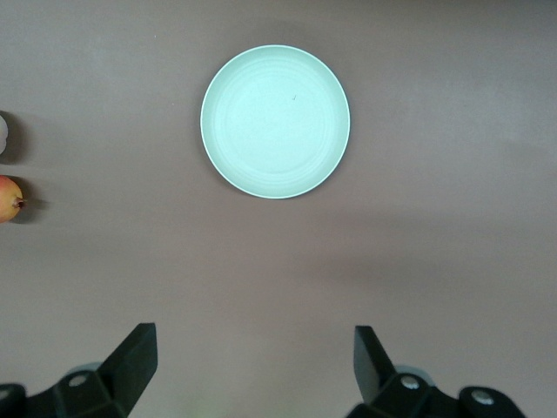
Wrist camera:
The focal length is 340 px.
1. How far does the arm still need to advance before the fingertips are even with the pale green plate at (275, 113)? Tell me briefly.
Still 38.1 cm.
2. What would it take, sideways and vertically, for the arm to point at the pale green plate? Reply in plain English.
0.6 cm to the right and 16.7 cm up, then it's aligned.
